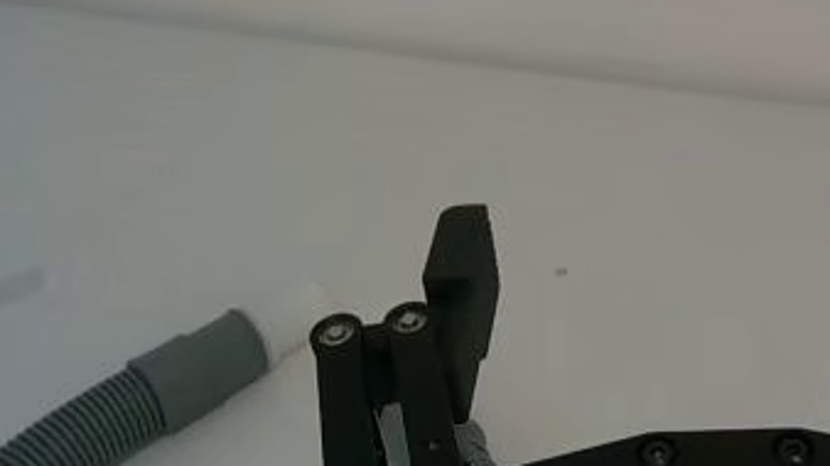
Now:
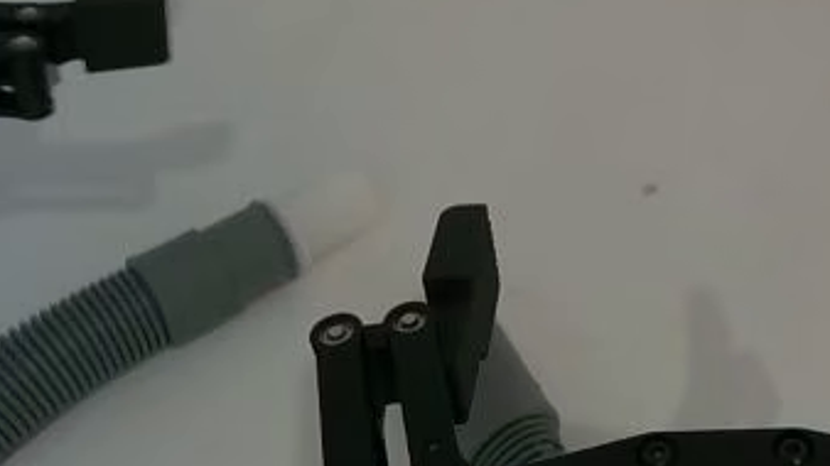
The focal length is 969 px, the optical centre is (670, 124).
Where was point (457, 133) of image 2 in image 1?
[401, 242]
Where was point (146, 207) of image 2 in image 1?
[142, 328]
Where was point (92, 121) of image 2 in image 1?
[93, 268]
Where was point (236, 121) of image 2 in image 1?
[215, 254]
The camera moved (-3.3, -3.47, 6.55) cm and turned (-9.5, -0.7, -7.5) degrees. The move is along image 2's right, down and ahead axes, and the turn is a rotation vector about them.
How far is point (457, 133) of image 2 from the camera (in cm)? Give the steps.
In image 1: (401, 242)
Lens distortion: small
With the camera's turn undone = (401, 242) rotated by (9.5, 0.7, 7.5) degrees = (412, 46)
Shift in y = 46 - 133 = -87 px
Pixels from centre = 46 - 124 = -78 px
Depth = (focal length * move down - pixels from centre * move ahead) / shift = (969 * (-3.47) - (-78) * 6.55) / (-87) = (-3362.43 - (-510.9)) / (-87) = -2851.53 / (-87) = 32.8 cm
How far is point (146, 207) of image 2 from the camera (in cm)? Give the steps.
In image 1: (142, 328)
Lens distortion: small
With the camera's turn undone = (142, 328) rotated by (9.5, 0.7, 7.5) degrees = (154, 96)
Shift in y = 96 - 207 = -111 px
Pixels from centre = 96 - 124 = -28 px
Depth = (focal length * move down - pixels from centre * move ahead) / shift = (969 * (-3.47) - (-28) * 6.55) / (-111) = (-3362.43 - (-183.4)) / (-111) = -3179.03 / (-111) = 28.6 cm
